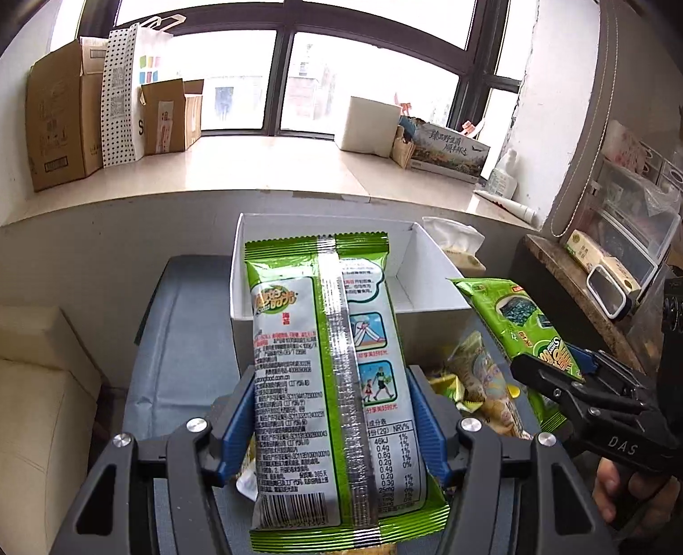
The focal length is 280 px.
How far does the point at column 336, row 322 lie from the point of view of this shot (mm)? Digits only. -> 110
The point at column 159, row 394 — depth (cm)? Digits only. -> 25.3
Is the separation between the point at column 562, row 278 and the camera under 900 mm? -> yes
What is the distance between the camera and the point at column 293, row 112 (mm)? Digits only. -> 847
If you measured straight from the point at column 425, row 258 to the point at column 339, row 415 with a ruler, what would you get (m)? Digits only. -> 0.381
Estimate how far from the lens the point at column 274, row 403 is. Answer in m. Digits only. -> 0.090
